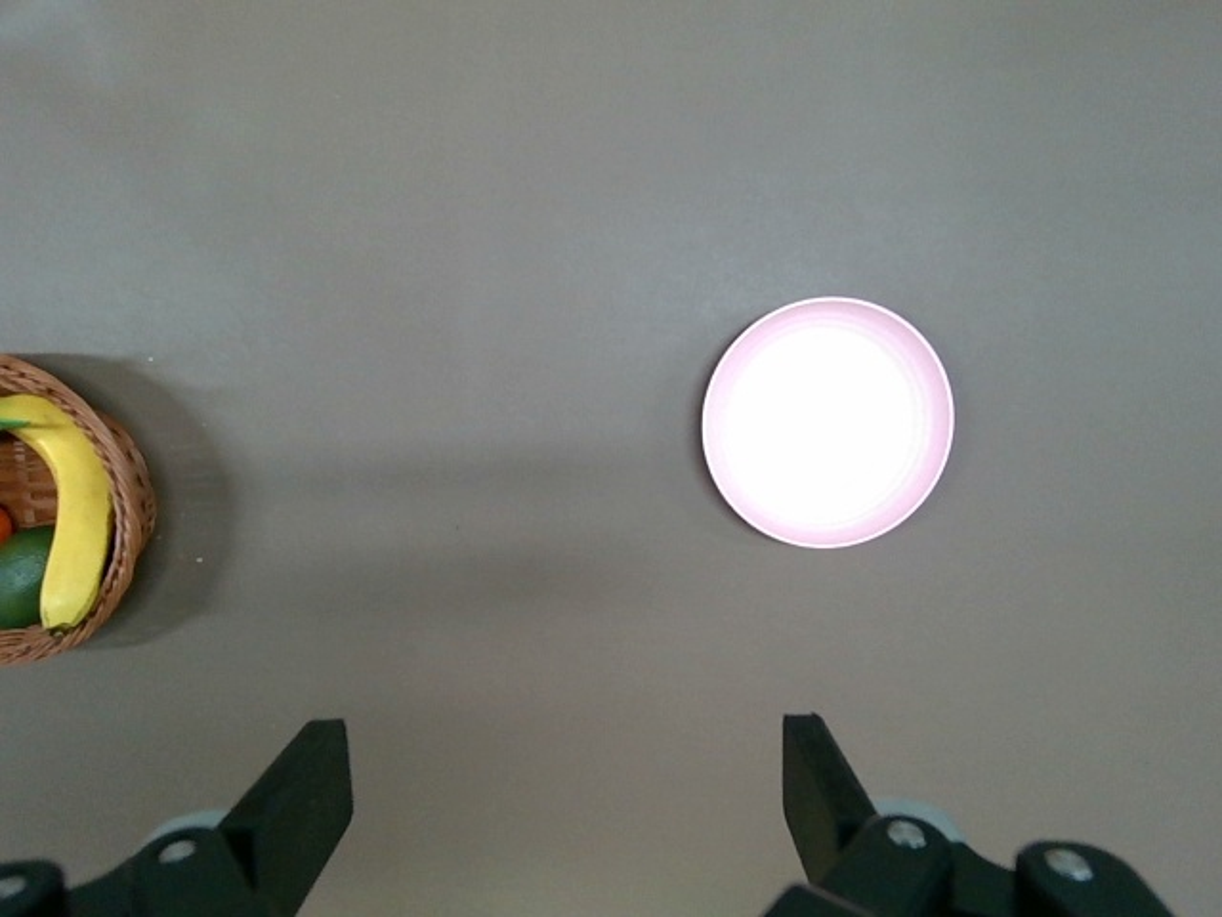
Prompt: how wide would u say the pink plate is
Response: I'd put it at 19.9 centimeters.

Prompt: How far apart, point to point, are the banana seen at (75, 518) and the pink plate seen at (825, 423)?
Response: 57.7 centimeters or so.

